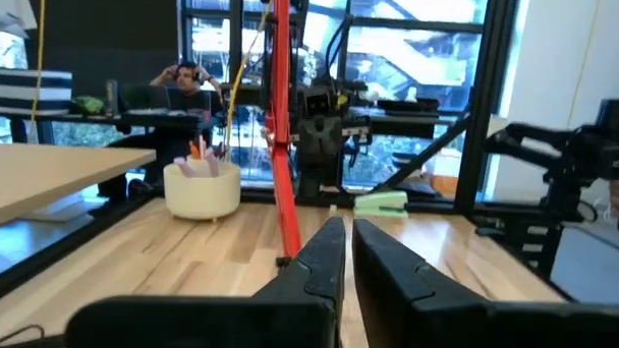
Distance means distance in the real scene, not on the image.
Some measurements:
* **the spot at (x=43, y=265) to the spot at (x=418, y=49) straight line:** 2641 millimetres
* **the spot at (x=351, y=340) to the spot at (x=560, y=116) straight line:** 2929 millimetres
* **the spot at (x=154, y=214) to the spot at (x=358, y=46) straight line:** 2269 millimetres
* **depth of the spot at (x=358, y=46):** 2562 millimetres
